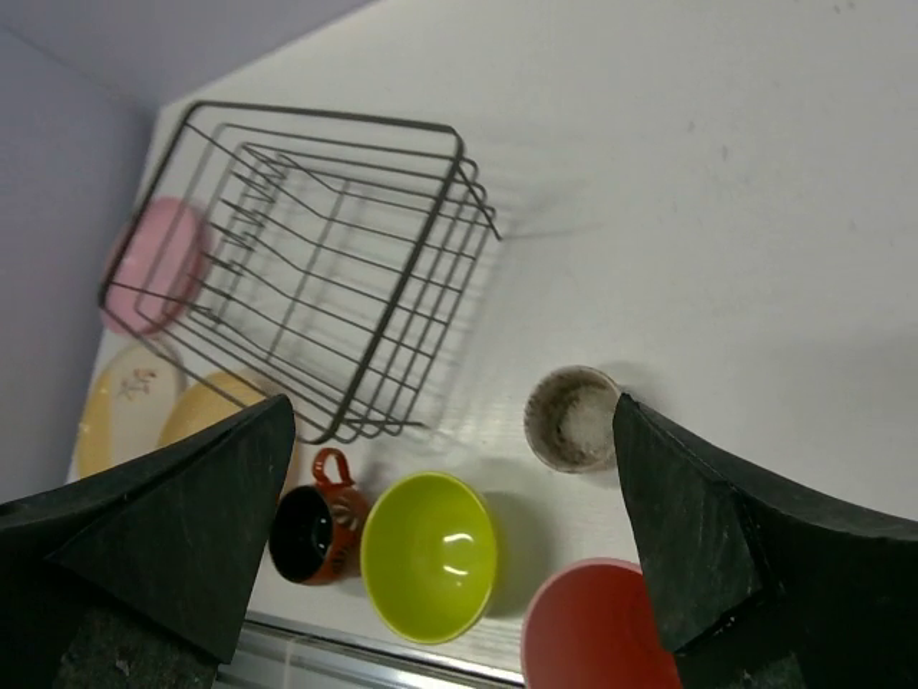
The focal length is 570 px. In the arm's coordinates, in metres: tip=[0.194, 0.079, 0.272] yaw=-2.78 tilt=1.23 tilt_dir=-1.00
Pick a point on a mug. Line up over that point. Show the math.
Mug: pixel (320, 517)
Where the gripper would land: (676, 475)
Offset right in the image ≈ -0.279 m
Offset up in the image ≈ -0.028 m
Image right, in the arm's axes = (cos(yaw), sin(yaw)) = (cos(-2.78), sin(-2.78)) = (-0.935, -0.354)
Image up, in the arm's axes = (-sin(yaw), cos(yaw)) = (0.354, -0.935)
Move = offset right × image right + offset up × image up = -0.279 × (-0.935, -0.354) + (-0.028) × (0.354, -0.935) = (0.251, 0.125) m
Goal = tip + move = (0.194, 0.079) + (0.251, 0.125) = (0.445, 0.204) m
Distance to move = √(0.251² + 0.125²) = 0.280 m
Lined up before moving (within 0.02 m)? 0.280 ≥ 0.02, so no
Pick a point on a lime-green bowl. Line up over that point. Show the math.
Lime-green bowl: pixel (428, 546)
Where the gripper would land: (676, 475)
Offset right in the image ≈ -0.182 m
Offset up in the image ≈ -0.048 m
Image right, in the arm's axes = (cos(yaw), sin(yaw)) = (cos(-2.78), sin(-2.78)) = (-0.935, -0.354)
Image up, in the arm's axes = (-sin(yaw), cos(yaw)) = (0.354, -0.935)
Move = offset right × image right + offset up × image up = -0.182 × (-0.935, -0.354) + (-0.048) × (0.354, -0.935) = (0.153, 0.109) m
Goal = tip + move = (0.194, 0.079) + (0.153, 0.109) = (0.347, 0.188) m
Distance to move = √(0.153² + 0.109²) = 0.188 m
Lined up before moving (within 0.02 m)? 0.188 ≥ 0.02, so no
